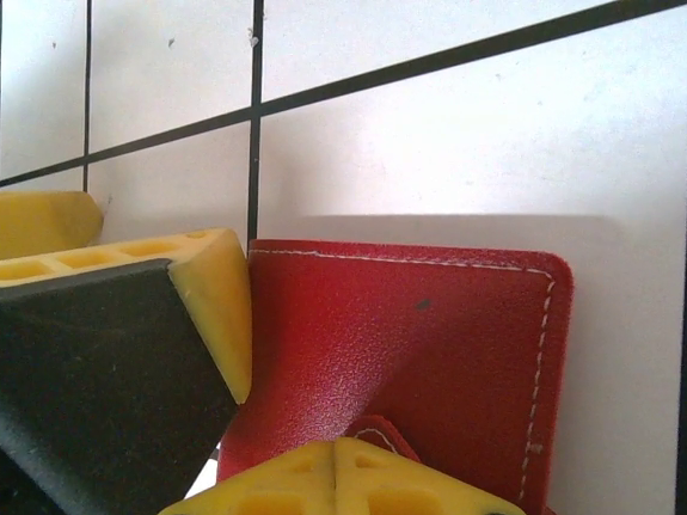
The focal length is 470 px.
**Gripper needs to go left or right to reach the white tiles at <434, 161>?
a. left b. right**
b.

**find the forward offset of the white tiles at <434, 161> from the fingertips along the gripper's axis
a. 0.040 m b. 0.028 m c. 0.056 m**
b.

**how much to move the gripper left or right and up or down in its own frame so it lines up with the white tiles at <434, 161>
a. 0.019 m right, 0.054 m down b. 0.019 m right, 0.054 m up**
b.

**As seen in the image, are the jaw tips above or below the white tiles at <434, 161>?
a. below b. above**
a.

